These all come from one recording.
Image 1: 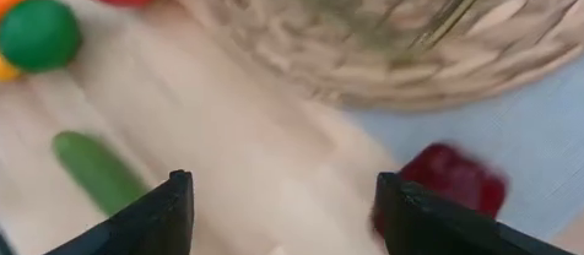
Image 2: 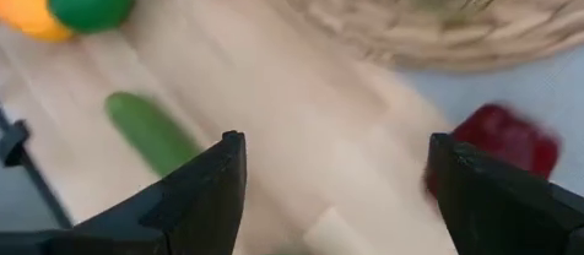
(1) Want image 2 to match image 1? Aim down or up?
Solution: Up.
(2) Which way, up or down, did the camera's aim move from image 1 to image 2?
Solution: Down.
